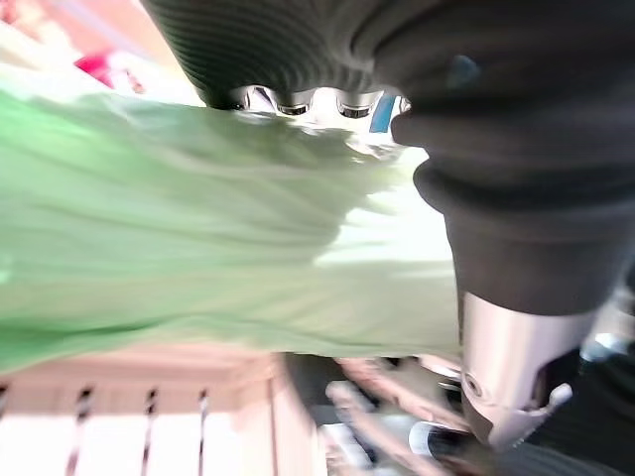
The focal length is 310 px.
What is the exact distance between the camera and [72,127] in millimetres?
103

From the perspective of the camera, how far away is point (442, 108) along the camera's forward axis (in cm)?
5.8

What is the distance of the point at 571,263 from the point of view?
6.6 centimetres

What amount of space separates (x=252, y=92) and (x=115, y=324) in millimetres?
92

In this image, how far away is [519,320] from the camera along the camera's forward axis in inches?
3.16

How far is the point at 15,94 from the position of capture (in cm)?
8.4

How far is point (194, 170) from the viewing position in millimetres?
109

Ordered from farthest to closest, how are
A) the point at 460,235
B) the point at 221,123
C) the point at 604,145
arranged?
the point at 221,123
the point at 460,235
the point at 604,145

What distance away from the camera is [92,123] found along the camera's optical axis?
10.6cm

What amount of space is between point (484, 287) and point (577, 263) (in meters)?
0.021

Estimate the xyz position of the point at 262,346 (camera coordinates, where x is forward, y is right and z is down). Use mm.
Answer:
(123, -25, 36)

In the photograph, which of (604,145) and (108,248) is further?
(108,248)

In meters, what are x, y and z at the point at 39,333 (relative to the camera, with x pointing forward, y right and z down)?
(0.094, -0.086, 0.023)

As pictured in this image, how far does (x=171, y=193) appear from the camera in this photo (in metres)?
0.110

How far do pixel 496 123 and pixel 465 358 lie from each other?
71mm

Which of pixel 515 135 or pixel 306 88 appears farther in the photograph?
pixel 306 88

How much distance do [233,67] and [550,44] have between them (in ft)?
0.235

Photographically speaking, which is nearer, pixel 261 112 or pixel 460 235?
pixel 460 235

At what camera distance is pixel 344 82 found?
0.087m

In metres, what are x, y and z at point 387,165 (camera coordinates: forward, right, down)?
(0.115, 0.023, -0.034)

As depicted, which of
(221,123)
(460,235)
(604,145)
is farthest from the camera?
(221,123)

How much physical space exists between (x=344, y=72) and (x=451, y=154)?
4.0cm

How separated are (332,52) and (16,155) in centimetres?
8.7
